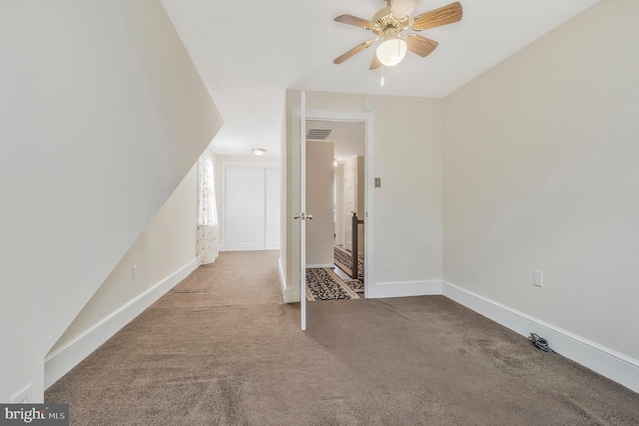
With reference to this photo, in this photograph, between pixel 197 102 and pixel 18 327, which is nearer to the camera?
pixel 18 327

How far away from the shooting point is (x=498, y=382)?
1560 millimetres

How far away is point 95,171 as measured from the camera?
1.18 meters

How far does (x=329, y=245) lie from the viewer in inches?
191

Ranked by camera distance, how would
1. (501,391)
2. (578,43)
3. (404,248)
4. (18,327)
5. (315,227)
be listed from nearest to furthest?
1. (18,327)
2. (501,391)
3. (578,43)
4. (404,248)
5. (315,227)

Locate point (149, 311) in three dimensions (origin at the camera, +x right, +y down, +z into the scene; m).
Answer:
(-1.73, 1.00, 2.62)

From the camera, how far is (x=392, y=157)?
3.09 meters

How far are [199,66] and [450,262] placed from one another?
3.37 meters

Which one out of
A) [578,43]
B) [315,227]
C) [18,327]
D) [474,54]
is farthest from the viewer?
[315,227]

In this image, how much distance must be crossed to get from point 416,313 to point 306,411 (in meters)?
1.66

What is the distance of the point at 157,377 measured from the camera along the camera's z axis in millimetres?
1599

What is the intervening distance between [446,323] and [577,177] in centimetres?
153

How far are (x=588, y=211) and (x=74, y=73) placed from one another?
2928mm

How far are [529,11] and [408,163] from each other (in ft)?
5.27

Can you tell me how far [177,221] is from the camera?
142 inches

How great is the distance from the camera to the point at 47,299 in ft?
3.51

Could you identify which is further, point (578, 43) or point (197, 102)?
point (197, 102)

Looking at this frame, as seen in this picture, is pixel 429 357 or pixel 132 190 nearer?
pixel 132 190

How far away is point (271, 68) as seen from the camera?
2.47 meters

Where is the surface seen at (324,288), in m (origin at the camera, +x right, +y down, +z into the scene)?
(0.08, 1.03, 3.52)

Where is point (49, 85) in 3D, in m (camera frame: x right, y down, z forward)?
(-0.96, -0.45, 0.91)

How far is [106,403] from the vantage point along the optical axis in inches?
54.2

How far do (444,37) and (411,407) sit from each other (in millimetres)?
2541
